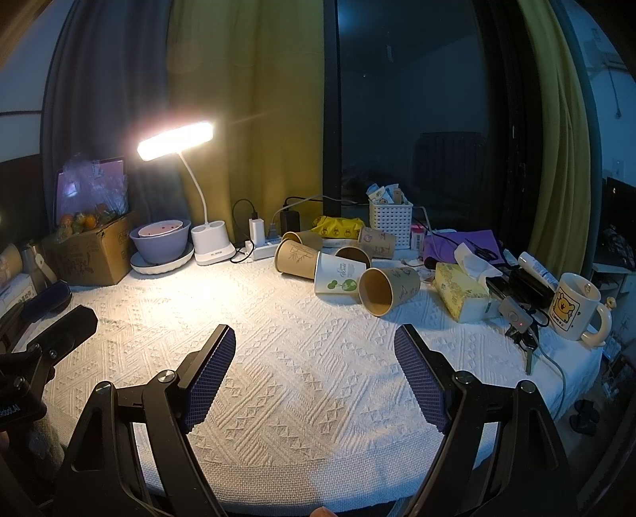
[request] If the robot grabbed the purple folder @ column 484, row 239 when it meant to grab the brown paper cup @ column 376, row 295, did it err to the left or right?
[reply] Right
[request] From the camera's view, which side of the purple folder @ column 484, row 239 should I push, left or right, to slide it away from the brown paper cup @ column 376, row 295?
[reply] Left
